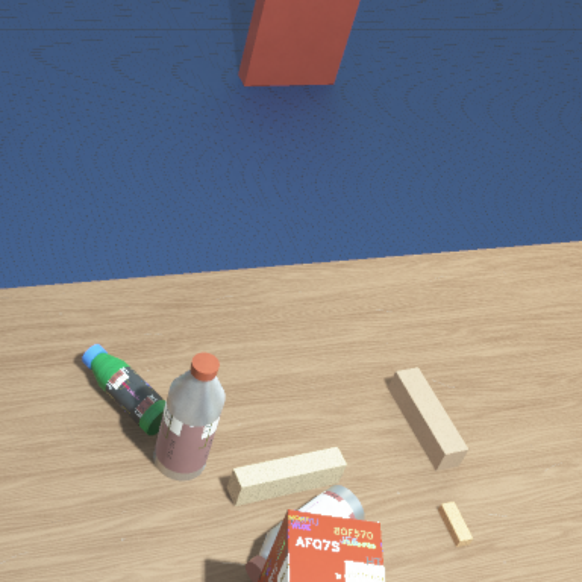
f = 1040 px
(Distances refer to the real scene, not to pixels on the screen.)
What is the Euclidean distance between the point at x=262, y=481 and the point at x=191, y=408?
13.3 cm
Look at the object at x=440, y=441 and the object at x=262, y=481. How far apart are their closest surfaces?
13.2 cm
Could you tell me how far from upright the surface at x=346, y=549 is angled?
90 degrees
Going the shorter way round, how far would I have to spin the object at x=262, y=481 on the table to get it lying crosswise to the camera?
24 degrees
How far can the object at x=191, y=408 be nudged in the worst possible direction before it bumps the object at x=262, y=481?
3.5 cm
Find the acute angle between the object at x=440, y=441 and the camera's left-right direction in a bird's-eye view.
67 degrees
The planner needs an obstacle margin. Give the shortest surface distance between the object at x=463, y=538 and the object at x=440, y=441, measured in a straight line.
5.3 cm
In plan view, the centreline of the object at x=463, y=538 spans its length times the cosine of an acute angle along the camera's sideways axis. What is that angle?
70 degrees
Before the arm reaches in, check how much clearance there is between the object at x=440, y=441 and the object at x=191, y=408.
27.9 cm
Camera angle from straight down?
48 degrees
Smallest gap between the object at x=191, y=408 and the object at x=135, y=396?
1.2 cm
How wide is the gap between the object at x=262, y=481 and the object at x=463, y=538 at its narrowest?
12.3 cm
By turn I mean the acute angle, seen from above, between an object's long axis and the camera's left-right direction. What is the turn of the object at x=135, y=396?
43 degrees
